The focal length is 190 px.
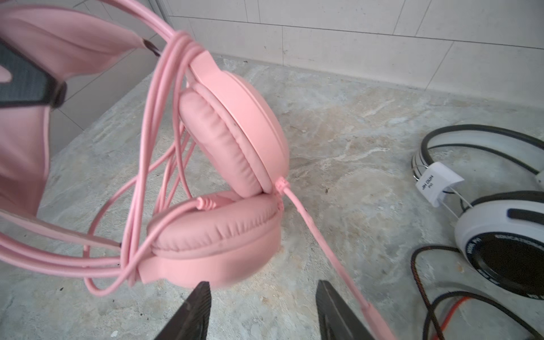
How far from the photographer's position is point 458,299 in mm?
217

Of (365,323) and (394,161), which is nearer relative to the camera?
(365,323)

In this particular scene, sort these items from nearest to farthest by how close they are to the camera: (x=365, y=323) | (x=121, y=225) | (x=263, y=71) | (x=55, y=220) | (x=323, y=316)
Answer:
(x=323, y=316)
(x=365, y=323)
(x=121, y=225)
(x=55, y=220)
(x=263, y=71)

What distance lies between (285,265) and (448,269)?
199 millimetres

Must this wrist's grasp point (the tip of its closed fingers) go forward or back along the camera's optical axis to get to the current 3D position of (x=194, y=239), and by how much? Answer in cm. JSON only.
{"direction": "forward", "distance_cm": 2.4}

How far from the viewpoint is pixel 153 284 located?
275 mm

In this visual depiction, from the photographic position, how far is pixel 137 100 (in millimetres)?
514

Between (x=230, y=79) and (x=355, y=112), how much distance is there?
334 mm

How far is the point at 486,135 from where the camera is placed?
0.940ft

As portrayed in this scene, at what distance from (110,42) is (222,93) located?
3.20 inches

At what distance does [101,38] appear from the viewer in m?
0.122

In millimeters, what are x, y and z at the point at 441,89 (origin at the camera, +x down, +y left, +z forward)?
(-180, -368, 393)

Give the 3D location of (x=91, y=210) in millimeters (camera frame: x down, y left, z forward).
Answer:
(46, 319, 357)

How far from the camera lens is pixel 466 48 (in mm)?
335

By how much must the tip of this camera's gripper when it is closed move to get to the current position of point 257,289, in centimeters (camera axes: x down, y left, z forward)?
(8.1, 0.4, 15.8)

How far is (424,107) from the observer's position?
1.182 feet

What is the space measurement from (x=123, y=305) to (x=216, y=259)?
0.246 metres

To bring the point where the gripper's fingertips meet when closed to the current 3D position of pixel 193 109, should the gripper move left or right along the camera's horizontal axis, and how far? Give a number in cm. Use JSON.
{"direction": "left", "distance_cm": 4.2}

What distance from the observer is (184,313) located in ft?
0.230

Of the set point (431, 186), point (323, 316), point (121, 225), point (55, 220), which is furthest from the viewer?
point (55, 220)

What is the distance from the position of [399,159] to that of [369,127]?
0.078 meters

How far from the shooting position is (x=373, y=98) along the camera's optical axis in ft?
1.284

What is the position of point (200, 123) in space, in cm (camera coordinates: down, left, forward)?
(-3.5, 3.9, 11.9)

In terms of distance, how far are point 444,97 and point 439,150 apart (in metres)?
0.129

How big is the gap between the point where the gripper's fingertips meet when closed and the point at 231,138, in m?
0.084

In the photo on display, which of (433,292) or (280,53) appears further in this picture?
(280,53)
